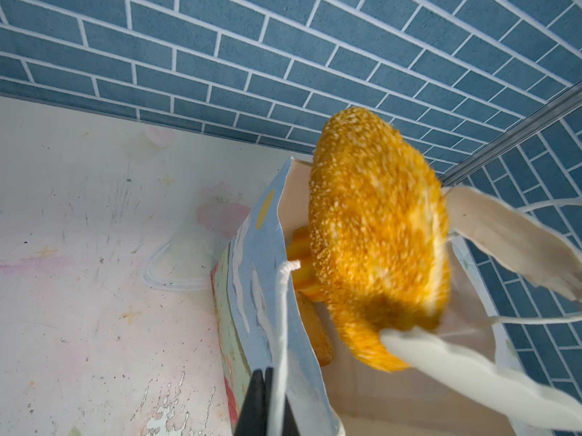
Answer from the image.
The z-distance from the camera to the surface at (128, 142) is 17in.
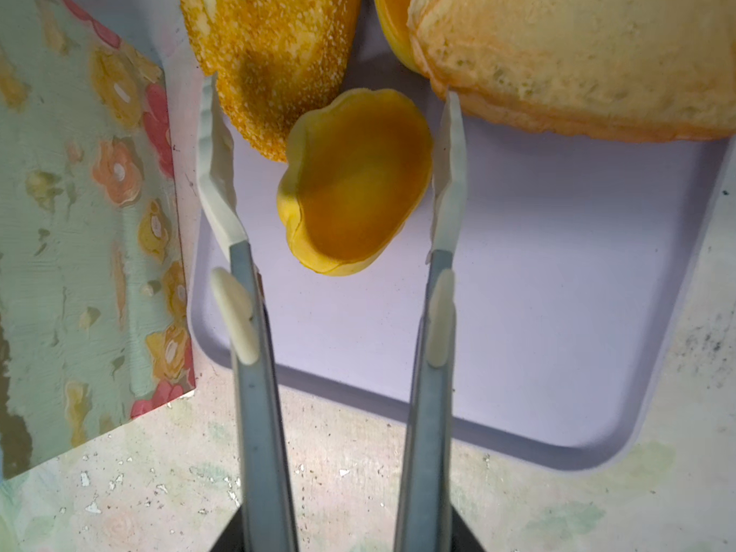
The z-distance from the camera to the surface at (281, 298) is 9in.
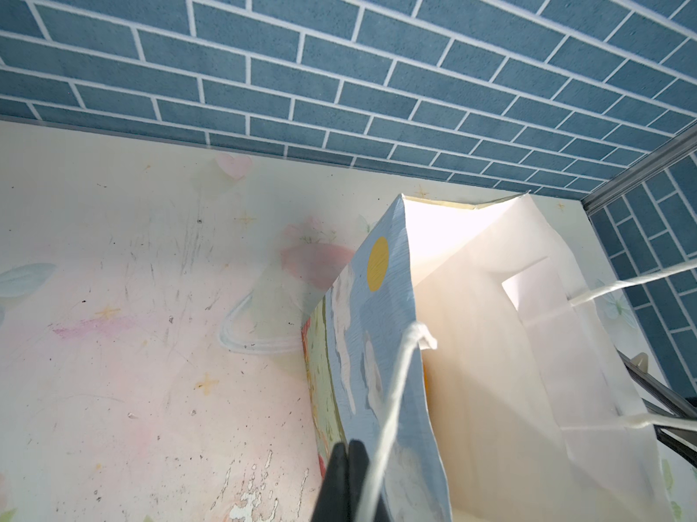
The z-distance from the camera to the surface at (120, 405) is 12in.
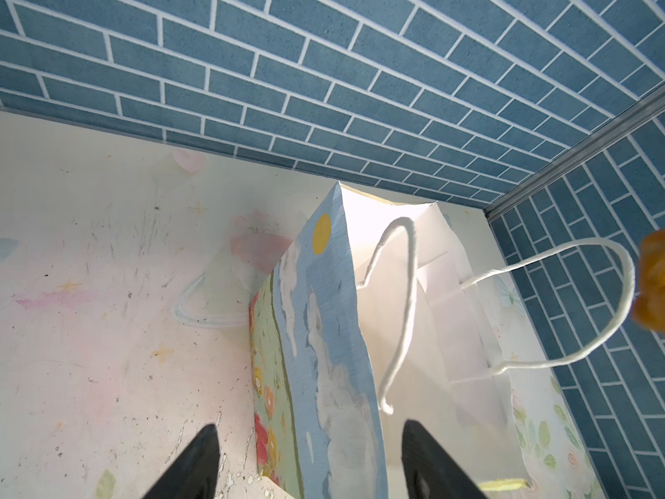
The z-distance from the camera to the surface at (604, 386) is 26in.
